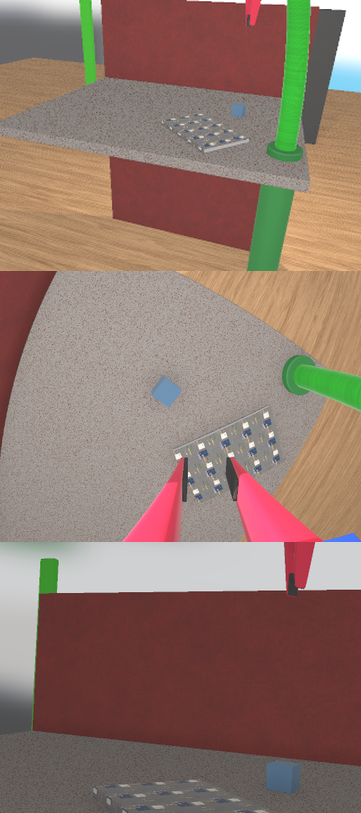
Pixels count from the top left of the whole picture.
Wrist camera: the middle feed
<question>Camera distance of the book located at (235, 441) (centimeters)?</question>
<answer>48.0 cm</answer>
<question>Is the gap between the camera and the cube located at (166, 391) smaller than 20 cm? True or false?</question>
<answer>false</answer>
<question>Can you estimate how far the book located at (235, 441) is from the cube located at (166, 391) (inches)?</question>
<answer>7.5 in</answer>
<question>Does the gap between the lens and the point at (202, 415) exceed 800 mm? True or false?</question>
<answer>false</answer>
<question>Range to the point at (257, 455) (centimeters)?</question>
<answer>49.9 cm</answer>
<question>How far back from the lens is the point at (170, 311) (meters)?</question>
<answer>0.402 m</answer>
